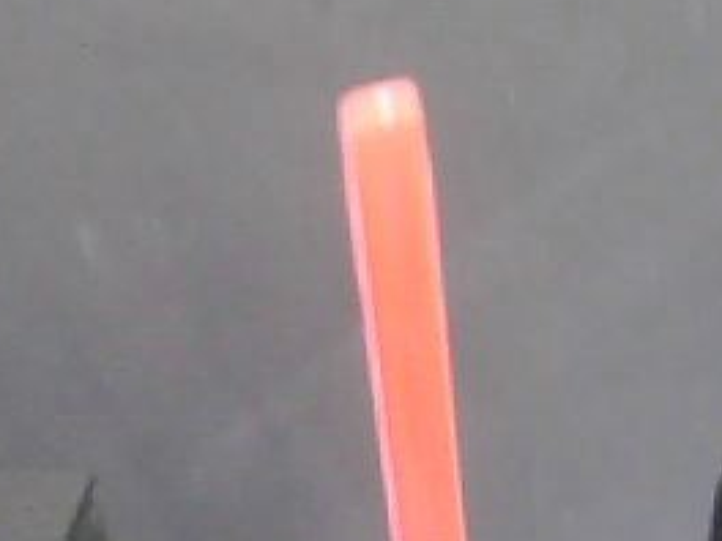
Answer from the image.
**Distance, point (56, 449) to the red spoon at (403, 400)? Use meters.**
0.120

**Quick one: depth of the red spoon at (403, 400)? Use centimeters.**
11.4

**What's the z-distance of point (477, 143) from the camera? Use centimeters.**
26.3

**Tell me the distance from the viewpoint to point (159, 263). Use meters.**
0.241

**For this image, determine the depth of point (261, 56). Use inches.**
10.6

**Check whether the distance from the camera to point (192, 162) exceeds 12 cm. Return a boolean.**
True

